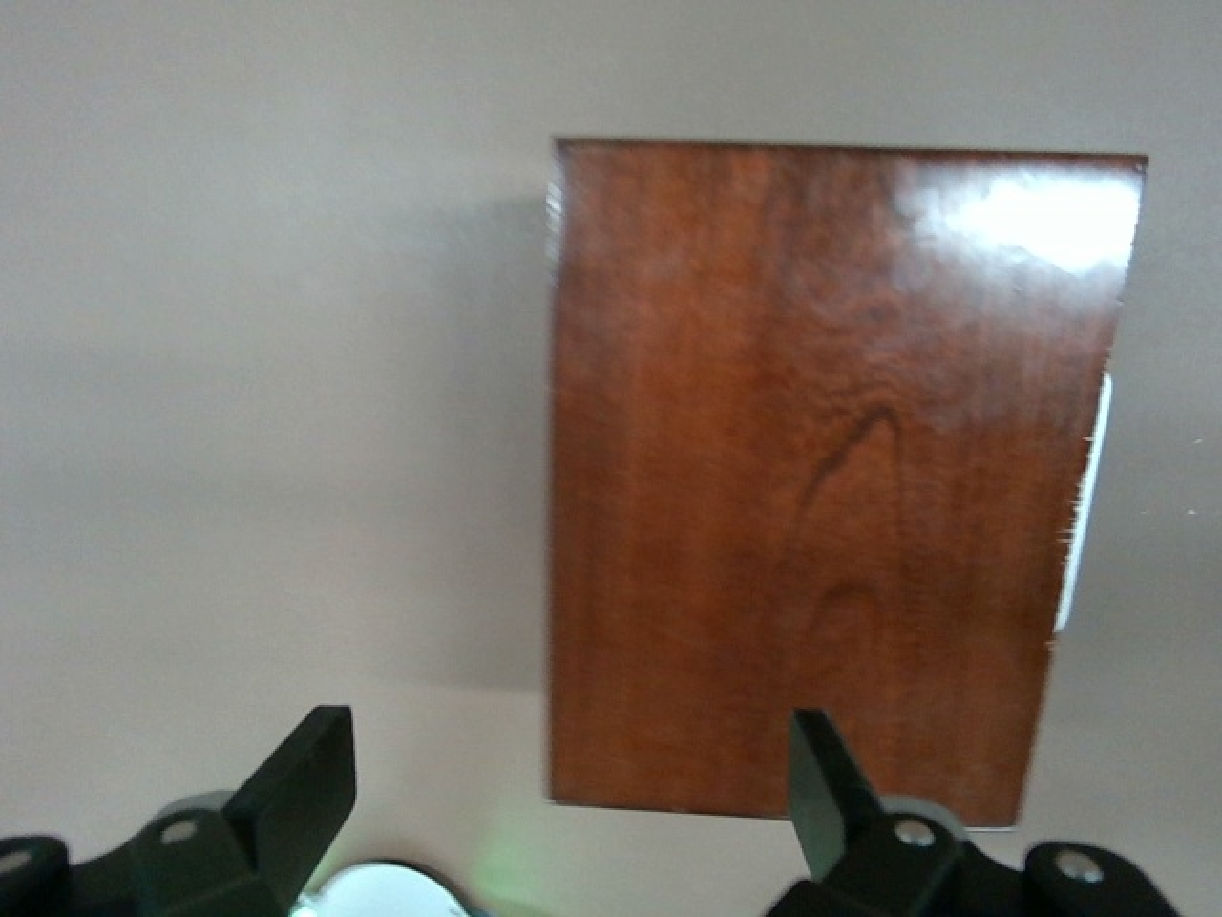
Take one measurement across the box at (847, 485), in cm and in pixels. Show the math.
True size ≈ 25.3 cm
Edges: (550, 476), (1078, 492)
Size in pixels = sqrt((1078 - 550)^2 + (492 - 476)^2) = 528 px
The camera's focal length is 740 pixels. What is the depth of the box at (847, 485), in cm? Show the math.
Distance = focal length * true size / size in pixels = 740 * 25.3 / 528 = 35.5 cm
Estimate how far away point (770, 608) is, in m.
0.371
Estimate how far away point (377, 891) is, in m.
0.657
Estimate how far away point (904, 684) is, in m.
0.377
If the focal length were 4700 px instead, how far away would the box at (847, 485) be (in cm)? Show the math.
Distance = focal length * true size / size in pixels = 4700 * 25.3 / 528 = 225.2 cm
